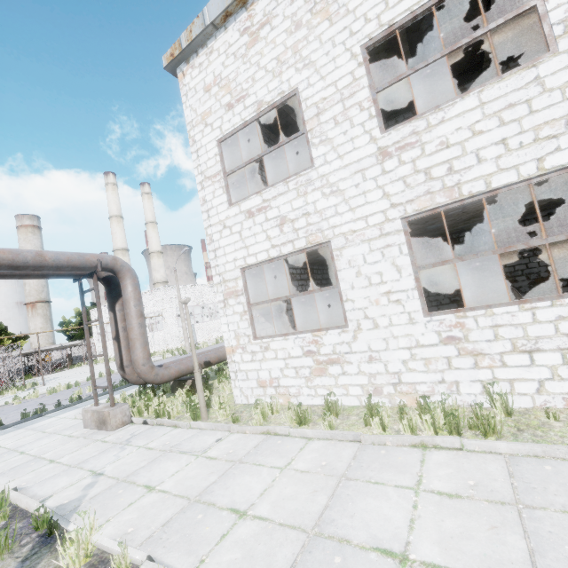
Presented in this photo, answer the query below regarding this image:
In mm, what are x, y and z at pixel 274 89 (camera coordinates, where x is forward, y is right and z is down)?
(7488, -246, -5136)

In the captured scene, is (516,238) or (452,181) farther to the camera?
(516,238)

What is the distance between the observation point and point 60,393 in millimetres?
17672

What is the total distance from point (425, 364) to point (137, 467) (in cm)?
615

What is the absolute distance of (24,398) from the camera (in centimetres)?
1681

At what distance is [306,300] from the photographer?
13148 mm

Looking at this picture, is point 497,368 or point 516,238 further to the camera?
point 516,238

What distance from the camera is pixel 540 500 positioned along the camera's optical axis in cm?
303

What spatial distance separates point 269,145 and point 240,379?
34.4ft

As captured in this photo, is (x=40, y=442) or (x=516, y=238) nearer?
(x=40, y=442)

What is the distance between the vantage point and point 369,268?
634cm

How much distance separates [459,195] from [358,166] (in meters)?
2.15

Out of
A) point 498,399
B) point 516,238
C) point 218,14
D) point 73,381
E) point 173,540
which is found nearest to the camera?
point 173,540

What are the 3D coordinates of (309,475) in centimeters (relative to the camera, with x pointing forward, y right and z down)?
(423, 38, 285)

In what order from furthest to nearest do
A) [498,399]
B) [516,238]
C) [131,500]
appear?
[516,238]
[498,399]
[131,500]

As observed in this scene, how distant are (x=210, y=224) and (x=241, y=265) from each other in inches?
70.4

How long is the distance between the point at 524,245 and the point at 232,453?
6.52 m

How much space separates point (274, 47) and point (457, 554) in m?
10.1

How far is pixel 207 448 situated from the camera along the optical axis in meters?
5.87

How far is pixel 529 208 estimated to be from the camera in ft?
34.3

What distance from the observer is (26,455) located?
7.59 meters

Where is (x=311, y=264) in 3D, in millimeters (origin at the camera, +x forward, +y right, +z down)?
(14000, 1334, -984)

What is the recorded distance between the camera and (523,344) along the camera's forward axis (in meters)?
4.99
